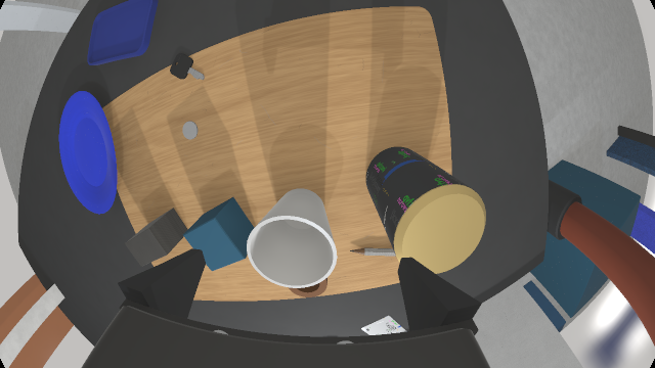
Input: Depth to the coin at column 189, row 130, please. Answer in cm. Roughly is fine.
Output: 22
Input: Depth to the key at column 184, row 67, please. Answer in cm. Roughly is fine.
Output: 19
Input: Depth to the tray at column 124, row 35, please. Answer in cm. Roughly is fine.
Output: 17
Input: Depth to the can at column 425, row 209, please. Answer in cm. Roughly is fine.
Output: 12
